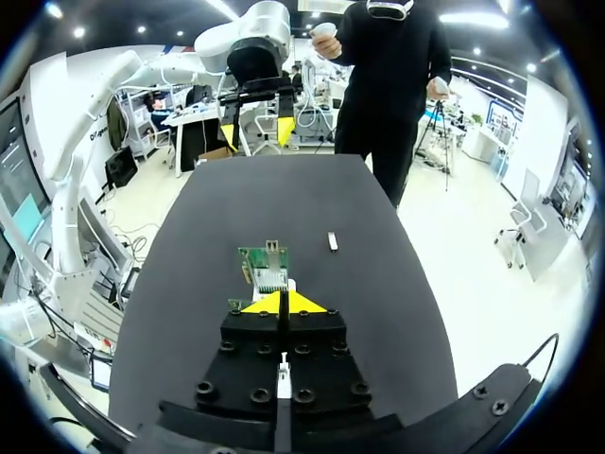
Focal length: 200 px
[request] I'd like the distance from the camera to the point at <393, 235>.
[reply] 44.3 cm or so.
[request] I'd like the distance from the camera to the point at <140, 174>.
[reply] 242.8 cm or so.
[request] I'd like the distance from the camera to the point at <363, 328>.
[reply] 29.7 cm or so.
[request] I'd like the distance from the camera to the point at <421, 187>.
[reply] 193.6 cm or so.
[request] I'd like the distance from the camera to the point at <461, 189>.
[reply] 193.7 cm or so.
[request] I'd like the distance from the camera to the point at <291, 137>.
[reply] 251.9 cm or so.
